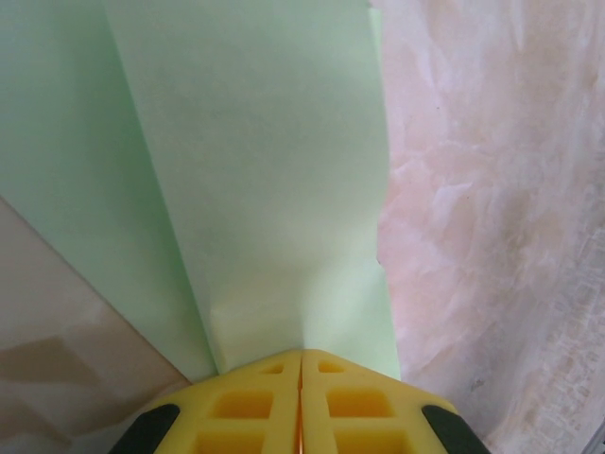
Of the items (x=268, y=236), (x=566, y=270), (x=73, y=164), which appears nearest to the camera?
(x=73, y=164)

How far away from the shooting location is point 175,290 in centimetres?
6.8

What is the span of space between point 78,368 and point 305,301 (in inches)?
1.83

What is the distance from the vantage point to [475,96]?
0.378 feet

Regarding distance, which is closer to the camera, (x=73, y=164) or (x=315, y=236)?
(x=73, y=164)

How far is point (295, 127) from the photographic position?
74mm

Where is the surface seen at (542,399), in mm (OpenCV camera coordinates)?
(172, 119, 258)

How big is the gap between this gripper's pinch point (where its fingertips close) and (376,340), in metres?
0.03

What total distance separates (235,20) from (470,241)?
111 millimetres

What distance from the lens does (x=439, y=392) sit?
0.494 ft

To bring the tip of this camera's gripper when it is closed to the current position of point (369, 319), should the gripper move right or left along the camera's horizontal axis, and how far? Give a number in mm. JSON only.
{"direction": "right", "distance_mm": 19}

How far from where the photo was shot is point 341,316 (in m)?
0.10

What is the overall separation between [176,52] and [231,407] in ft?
0.21

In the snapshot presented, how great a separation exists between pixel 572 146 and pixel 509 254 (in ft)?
0.22

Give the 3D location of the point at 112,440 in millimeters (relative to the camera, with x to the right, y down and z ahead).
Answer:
(-34, 39, 68)

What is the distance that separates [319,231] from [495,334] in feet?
0.44

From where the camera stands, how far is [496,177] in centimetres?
13.7

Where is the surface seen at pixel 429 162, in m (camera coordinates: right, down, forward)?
(0.039, -0.020, 0.108)

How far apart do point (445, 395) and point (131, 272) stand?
0.470 ft

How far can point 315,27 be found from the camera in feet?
0.23

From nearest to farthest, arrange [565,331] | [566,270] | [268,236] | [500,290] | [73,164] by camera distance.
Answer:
1. [73,164]
2. [268,236]
3. [500,290]
4. [566,270]
5. [565,331]

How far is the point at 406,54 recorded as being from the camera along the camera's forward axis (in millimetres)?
92

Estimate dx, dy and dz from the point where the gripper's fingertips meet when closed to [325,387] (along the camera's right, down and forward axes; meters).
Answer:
(0.005, -0.004, -0.023)

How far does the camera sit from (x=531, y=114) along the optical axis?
0.468ft

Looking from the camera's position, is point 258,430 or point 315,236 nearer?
point 258,430

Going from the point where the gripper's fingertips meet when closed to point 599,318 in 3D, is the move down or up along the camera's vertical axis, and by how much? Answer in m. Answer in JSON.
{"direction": "down", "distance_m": 0.041}

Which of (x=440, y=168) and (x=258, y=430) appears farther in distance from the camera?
(x=440, y=168)
